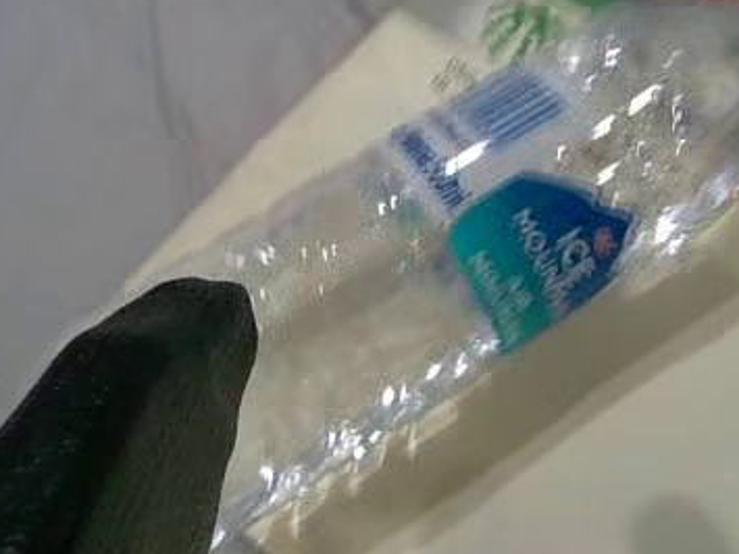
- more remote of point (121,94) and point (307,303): Point (121,94).
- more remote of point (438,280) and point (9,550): Point (438,280).
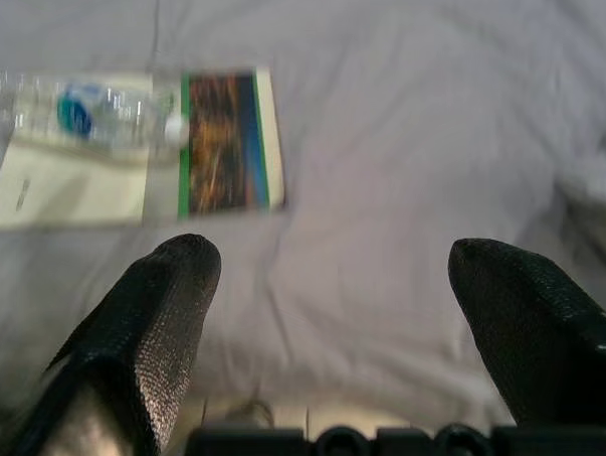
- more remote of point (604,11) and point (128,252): Point (604,11).
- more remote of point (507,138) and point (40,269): Point (507,138).
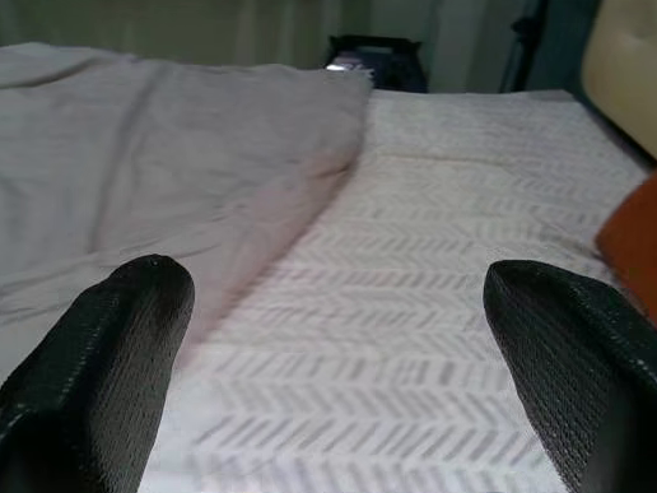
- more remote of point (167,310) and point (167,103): Point (167,103).
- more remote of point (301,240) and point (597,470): Point (301,240).
